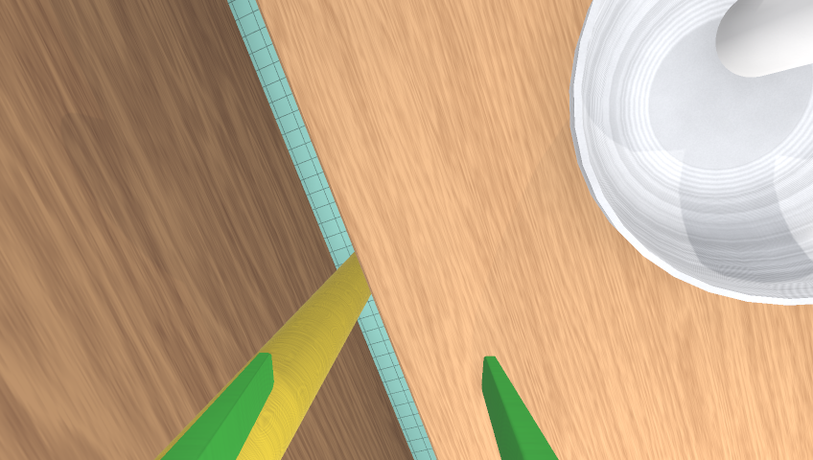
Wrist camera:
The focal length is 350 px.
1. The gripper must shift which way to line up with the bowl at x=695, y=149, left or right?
right
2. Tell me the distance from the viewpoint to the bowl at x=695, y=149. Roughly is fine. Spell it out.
one hundred eighty-nine millimetres
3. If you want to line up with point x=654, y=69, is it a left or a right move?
right
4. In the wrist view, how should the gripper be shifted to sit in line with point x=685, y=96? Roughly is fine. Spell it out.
right by one hundred fifty-seven millimetres / up by one hundred six millimetres
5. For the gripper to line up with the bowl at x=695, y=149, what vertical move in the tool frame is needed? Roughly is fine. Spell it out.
up by seventy-nine millimetres
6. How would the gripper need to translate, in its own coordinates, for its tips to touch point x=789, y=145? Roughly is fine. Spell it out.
right by two hundred eleven millimetres / up by eighty-one millimetres / forward by seventy-four millimetres
